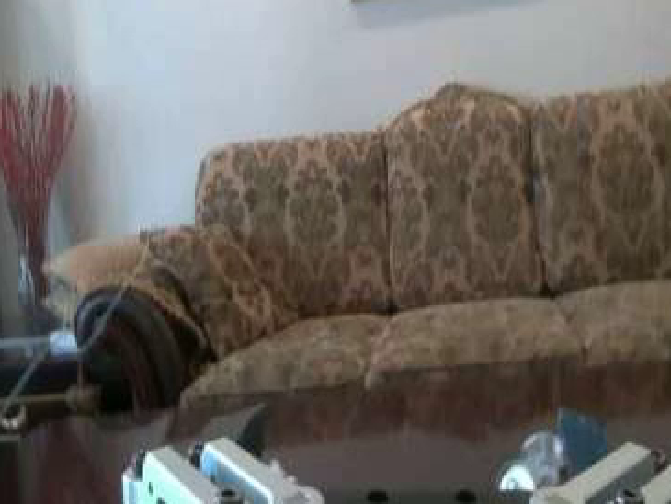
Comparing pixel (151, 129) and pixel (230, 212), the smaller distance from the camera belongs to pixel (230, 212).
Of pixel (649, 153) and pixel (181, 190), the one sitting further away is pixel (181, 190).
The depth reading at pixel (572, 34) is 7.4ft.
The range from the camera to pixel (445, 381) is 3.6ft.
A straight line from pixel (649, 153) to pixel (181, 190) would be 6.2ft long.
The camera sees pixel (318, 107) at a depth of 8.2ft.
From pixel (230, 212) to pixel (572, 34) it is 4.7ft.
